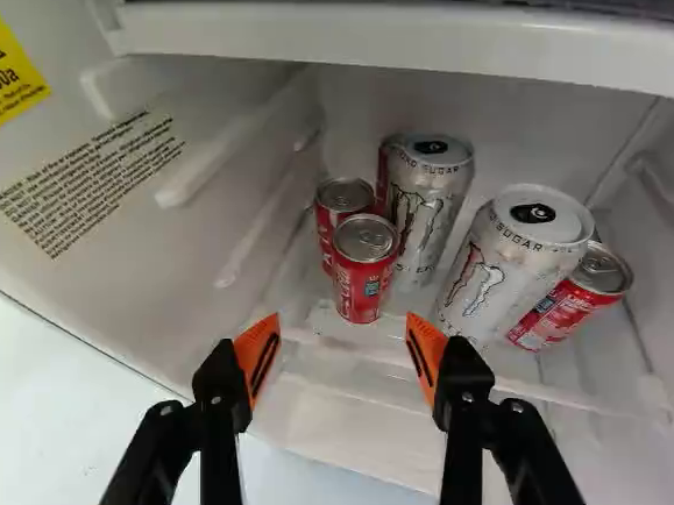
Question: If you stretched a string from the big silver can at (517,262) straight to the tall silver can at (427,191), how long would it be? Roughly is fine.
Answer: The distance is about 3 inches.

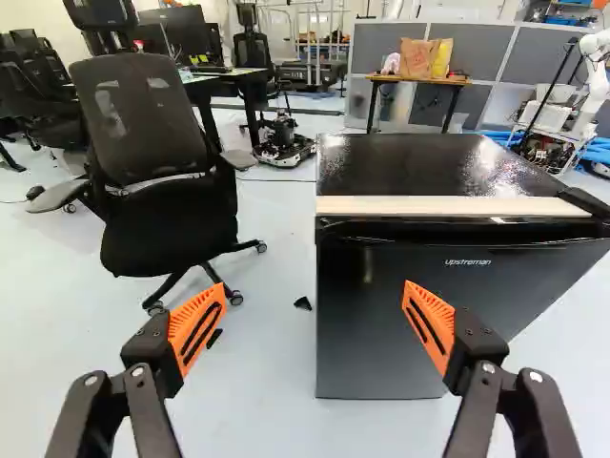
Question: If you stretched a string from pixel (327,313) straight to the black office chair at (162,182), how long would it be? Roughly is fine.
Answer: The distance is about 38 inches.

